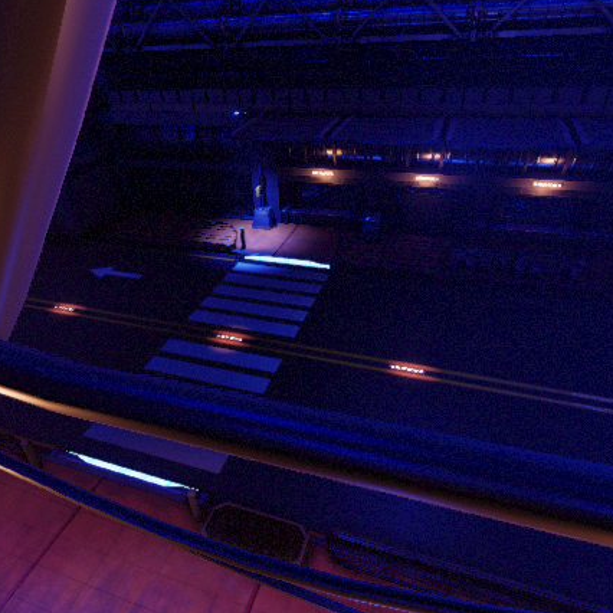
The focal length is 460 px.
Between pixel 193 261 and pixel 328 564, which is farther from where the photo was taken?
pixel 193 261

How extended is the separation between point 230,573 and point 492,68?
21126 millimetres

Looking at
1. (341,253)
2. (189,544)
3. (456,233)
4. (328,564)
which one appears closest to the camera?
(189,544)

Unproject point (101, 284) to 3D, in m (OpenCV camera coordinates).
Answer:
(-9.55, -1.01, 20.94)

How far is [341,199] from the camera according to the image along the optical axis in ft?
81.0

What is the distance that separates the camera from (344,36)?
20308 mm

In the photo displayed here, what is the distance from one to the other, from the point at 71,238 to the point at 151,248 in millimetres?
5157

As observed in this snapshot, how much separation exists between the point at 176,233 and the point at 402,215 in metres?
12.0

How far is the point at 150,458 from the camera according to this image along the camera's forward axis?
1255 centimetres

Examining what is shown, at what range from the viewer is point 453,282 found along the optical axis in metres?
20.0

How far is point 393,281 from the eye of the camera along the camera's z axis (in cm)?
2032

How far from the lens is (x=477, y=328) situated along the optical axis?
17256 millimetres

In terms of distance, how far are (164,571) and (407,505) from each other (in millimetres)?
5870

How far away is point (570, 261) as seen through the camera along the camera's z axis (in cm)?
1935

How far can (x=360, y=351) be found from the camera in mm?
16293

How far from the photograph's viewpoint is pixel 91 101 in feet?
82.5

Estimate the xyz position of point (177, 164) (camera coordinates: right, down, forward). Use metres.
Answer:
(-7.18, -7.80, 25.48)

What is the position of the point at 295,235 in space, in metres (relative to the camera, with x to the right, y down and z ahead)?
(-0.62, -3.67, 24.19)

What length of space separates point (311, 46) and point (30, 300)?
54.7ft

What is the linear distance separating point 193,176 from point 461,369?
18.6 metres

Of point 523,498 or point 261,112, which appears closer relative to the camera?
point 523,498

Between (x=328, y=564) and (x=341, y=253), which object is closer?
(x=328, y=564)

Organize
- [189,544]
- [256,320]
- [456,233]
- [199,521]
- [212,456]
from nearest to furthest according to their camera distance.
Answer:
1. [189,544]
2. [199,521]
3. [212,456]
4. [256,320]
5. [456,233]
